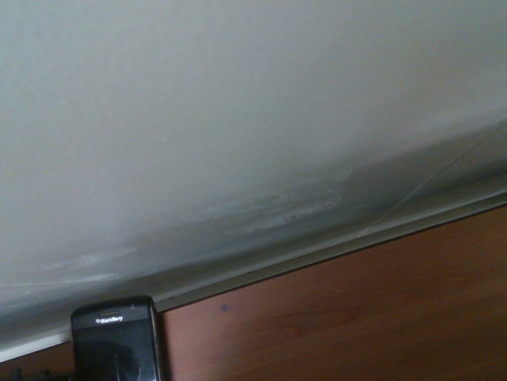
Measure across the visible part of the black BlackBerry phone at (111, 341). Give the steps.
Actual span ≈ 5.5 cm
Opposite edges: (72, 345), (156, 337)
Span in pixels = √((156 - 72)² + (345 - 337)²) = 84 px
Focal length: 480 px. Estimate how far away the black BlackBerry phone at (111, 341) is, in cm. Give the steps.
Depth = focal length × actual span / span in pixels = 480 × 5.5 / 84 = 31.4 cm
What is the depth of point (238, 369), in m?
0.320
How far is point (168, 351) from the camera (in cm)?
32.6
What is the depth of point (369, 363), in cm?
31.2
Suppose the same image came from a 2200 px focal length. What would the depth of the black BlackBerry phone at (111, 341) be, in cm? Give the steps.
Depth = focal length × actual span / span in pixels = 2200 × 5.5 / 84 = 144.0 cm
